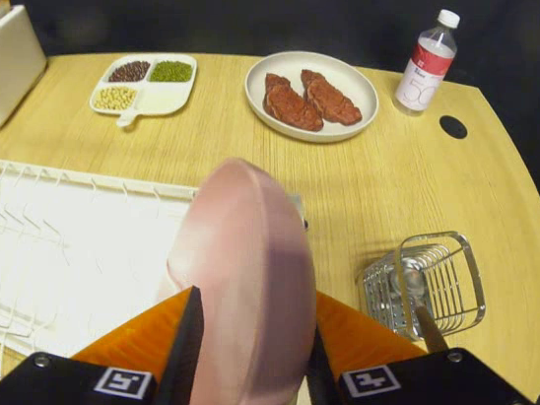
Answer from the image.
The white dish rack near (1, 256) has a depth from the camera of 26.7 cm.
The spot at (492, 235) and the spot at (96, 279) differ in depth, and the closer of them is the spot at (96, 279).
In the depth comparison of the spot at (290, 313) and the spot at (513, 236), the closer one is the spot at (290, 313).
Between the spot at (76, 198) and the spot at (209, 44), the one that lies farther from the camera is the spot at (209, 44).
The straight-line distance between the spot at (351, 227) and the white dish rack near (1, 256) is 39.4 cm.
